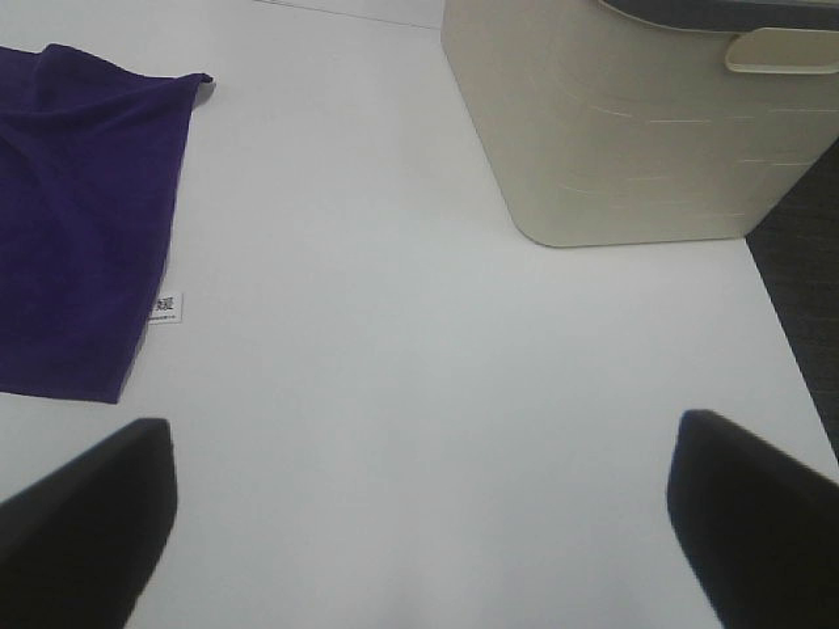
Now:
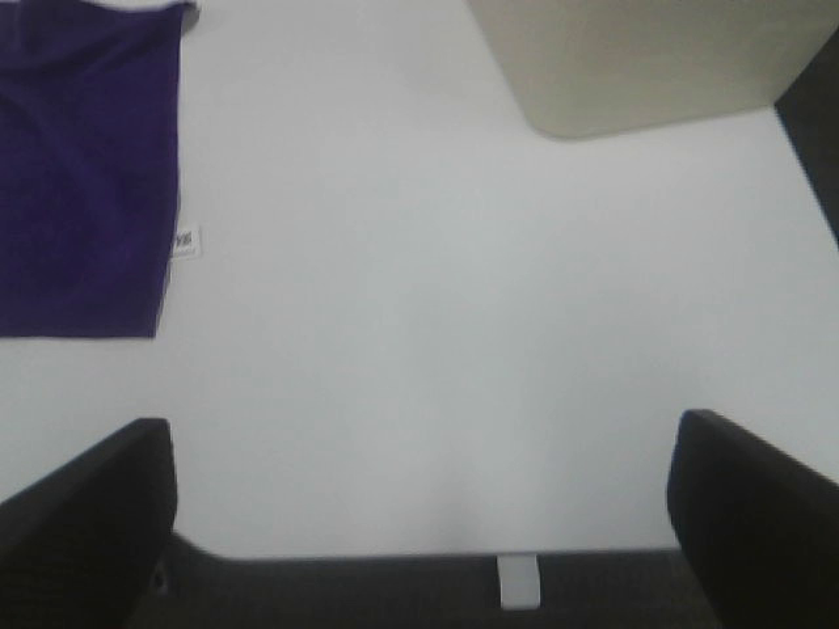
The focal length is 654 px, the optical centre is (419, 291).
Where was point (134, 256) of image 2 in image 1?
[112, 313]
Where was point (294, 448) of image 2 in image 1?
[251, 531]
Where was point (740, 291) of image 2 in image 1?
hidden
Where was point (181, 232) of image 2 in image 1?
[163, 296]
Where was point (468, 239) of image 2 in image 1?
[451, 330]
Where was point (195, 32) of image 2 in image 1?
[209, 103]
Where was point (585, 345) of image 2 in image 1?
[560, 448]
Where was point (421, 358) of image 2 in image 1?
[394, 446]
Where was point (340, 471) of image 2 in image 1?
[297, 559]
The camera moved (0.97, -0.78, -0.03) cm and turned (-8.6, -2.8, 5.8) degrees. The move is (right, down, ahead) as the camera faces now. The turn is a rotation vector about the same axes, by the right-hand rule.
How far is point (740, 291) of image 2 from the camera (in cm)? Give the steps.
Match in image 1: hidden, so can't triangulate
Depth by eye ≈ 42.3 cm
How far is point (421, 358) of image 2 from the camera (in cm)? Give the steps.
Match in image 1: (394, 446)
Lens distortion: small
Without the rotation = (394, 446) rotated by (8.6, 2.8, -5.8) degrees = (437, 345)
Parallax in x = 437 - 421 = 16 px
Pixels from centre = 437 - 419 = 18 px
Depth = (focal length * move right - pixels from centre * move ahead) / parallax = (654 * 0.97 - 18 * (-0.03)) / 16 = (634.38 - (-0.54)) / 16 = 634.92 / 16 = 39.7 cm
